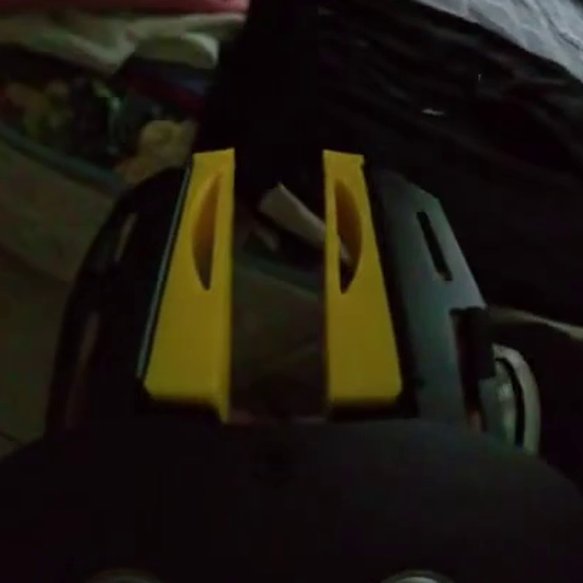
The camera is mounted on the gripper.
Does pixel x=102, y=62 or pixel x=426, y=80 sit farther from the camera?
I'd go with pixel x=426, y=80.
How far from the camera would you say the point near x=459, y=115 is?
The camera is 0.611 m from the point near x=459, y=115.
distance camera pixel x=484, y=265
The camera is 0.538 m from pixel x=484, y=265.
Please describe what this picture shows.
The picture shows a dimly lit view past two yellow gripper fingers mounted on a dark device, with dark fabric and an indistinct assortment of items in the background.
How far from pixel x=102, y=62 is pixel x=232, y=3?
It's about 0.199 m.
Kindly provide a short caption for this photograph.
A gripper with yellow fingers in a dimly lit, cluttered space.
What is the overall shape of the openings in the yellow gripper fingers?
The openings are elongated and curved along one side, resembling a narrow half-oval.
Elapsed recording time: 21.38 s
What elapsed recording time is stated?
The stated elapsed recording time is 21.38 s.
